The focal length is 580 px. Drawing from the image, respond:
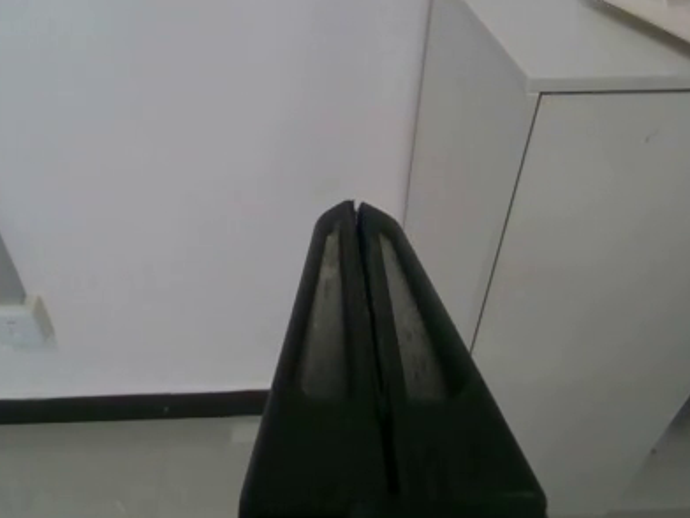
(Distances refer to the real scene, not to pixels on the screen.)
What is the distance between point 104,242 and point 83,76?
8.91 inches

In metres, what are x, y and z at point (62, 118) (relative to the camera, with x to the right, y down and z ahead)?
(-0.313, -0.155, 0.619)

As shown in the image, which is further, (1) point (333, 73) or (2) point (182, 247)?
(2) point (182, 247)

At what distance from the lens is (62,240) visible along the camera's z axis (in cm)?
72.7

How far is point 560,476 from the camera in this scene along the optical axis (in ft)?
2.25

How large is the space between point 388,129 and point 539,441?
14.81 inches

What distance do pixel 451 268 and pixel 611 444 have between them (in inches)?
11.35

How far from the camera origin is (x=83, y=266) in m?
0.76

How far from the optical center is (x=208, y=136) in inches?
25.68

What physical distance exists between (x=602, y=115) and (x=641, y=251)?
5.25 inches

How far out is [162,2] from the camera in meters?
0.55

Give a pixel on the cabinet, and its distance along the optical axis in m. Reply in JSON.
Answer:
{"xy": [629, 240], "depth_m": 0.437}

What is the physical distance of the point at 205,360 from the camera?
0.91 metres

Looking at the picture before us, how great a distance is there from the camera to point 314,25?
585 mm

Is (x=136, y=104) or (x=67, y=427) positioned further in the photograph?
(x=67, y=427)

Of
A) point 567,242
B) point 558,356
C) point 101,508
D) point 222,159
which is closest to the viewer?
point 567,242

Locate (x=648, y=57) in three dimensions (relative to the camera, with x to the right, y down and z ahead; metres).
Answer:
(0.191, -0.128, 0.375)

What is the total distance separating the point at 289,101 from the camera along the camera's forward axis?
2.081 feet
